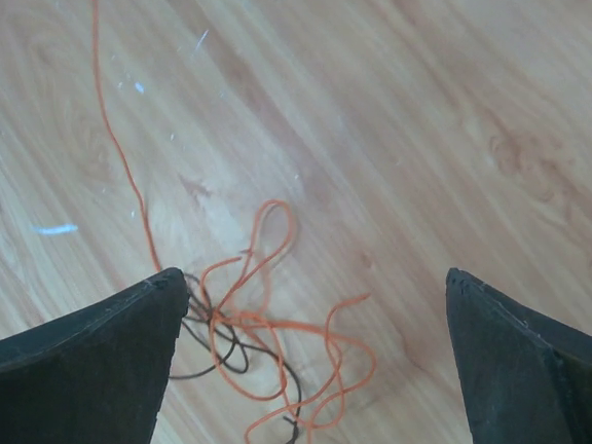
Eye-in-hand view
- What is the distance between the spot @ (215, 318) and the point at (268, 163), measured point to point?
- ~3.9 inches
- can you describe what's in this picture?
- a tangle of thin orange and black cords lies on a wood-grain surface, with two dark gripper fingers at the bottom corners.
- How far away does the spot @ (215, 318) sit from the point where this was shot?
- ~10.7 inches
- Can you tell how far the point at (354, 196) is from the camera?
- ~10.0 inches
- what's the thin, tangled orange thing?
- it looks like a piece of thin cord or string.
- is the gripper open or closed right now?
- it's open, with a wide gap between its fingers.
